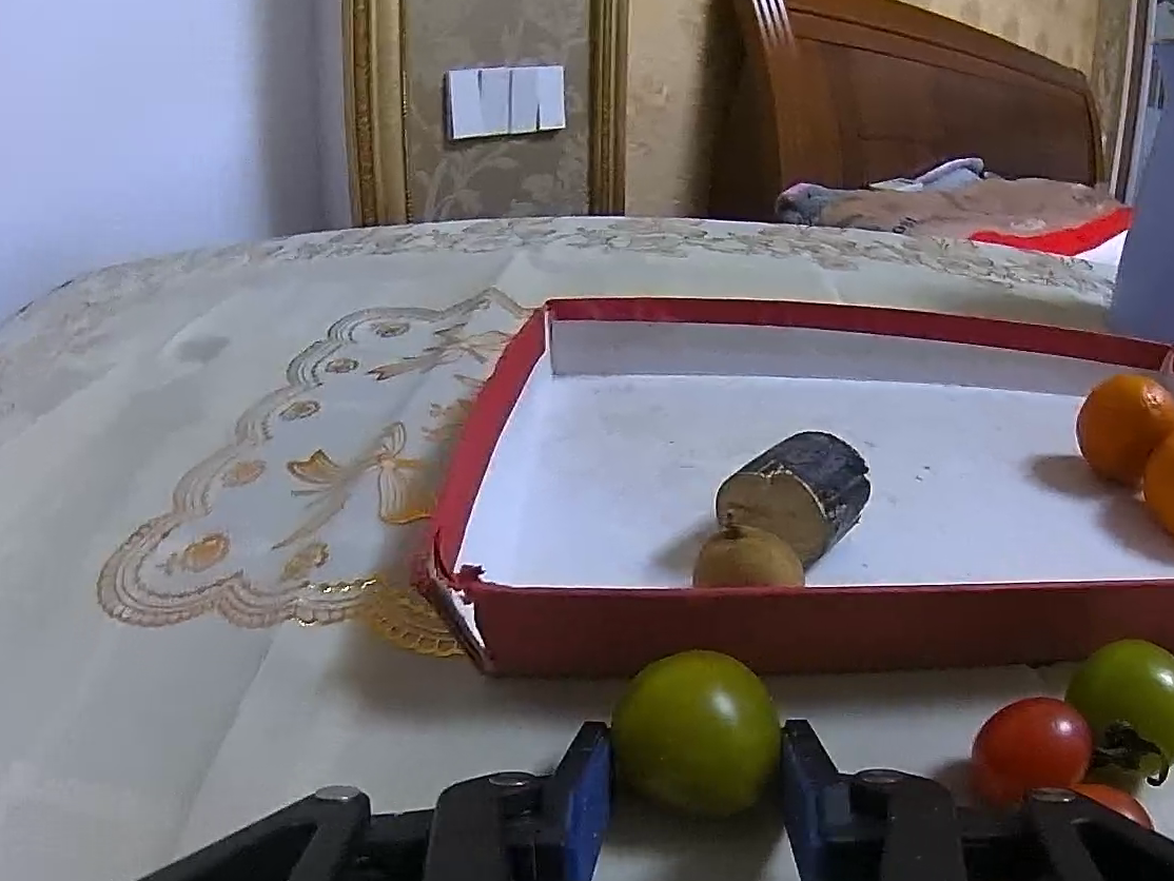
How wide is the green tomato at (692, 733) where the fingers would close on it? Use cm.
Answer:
The green tomato at (692, 733) has a width of 3.2 cm.
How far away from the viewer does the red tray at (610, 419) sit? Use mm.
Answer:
The distance from the camera to the red tray at (610, 419) is 307 mm.
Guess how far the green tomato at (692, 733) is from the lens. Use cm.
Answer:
The distance between the lens and the green tomato at (692, 733) is 13.9 cm.
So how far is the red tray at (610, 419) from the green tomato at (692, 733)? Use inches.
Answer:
Measured in 3D, the distance from the red tray at (610, 419) to the green tomato at (692, 733) is 7.5 in.
